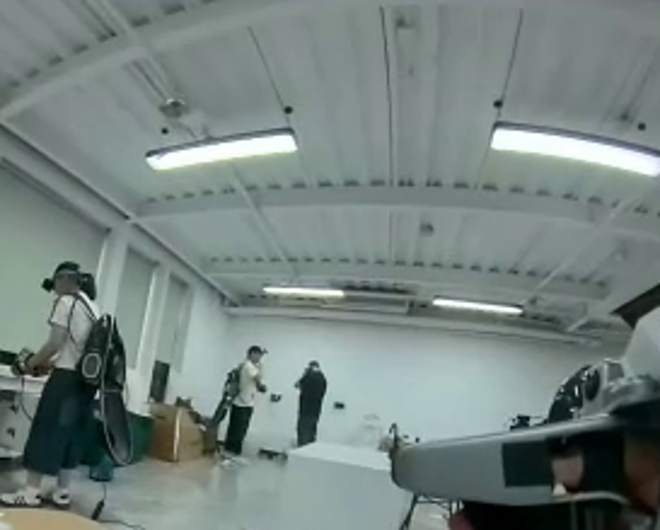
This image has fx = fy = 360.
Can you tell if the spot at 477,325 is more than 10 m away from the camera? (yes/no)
no
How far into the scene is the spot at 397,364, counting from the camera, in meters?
roughly 4.93 m
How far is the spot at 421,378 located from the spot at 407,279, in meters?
roughly 1.34 m
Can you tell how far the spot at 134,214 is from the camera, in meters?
roughly 3.71 m
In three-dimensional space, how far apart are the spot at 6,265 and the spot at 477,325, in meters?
roughly 5.49 m
